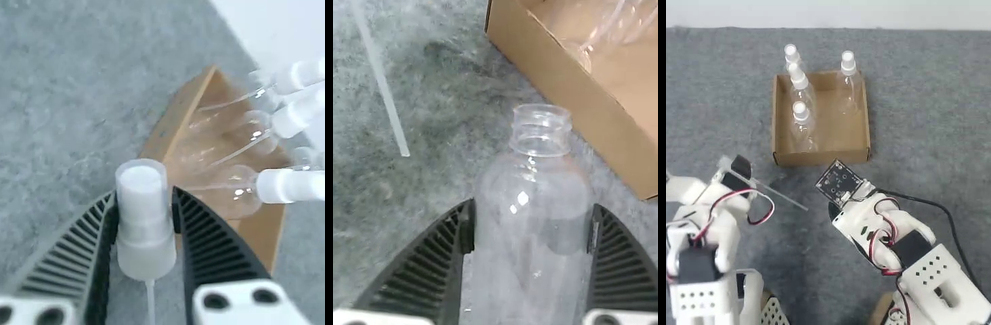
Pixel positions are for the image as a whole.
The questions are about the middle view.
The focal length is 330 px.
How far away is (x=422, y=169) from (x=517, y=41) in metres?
0.095

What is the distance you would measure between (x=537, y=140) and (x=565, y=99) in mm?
86

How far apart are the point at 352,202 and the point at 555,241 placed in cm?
11.8

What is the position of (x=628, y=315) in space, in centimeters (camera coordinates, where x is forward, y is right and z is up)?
(7.6, 3.1, -3.6)

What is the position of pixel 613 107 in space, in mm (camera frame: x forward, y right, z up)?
(174, 63, 29)

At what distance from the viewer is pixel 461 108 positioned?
0.694 feet

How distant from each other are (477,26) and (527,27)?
0.189 ft

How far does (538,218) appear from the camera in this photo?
12.2 centimetres

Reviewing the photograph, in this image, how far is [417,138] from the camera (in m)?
0.203

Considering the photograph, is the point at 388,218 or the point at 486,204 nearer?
the point at 486,204

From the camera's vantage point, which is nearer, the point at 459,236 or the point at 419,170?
the point at 459,236

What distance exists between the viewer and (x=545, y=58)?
19.1cm

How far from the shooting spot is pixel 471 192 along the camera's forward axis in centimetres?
19.7

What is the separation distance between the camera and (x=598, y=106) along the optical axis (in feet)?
0.599

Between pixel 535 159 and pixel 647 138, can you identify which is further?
pixel 647 138

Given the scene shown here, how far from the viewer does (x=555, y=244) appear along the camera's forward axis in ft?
0.409

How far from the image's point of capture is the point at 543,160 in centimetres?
12.6

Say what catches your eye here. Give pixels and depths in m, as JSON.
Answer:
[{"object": "uncapped bottle", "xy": [537, 173], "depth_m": 0.125}]
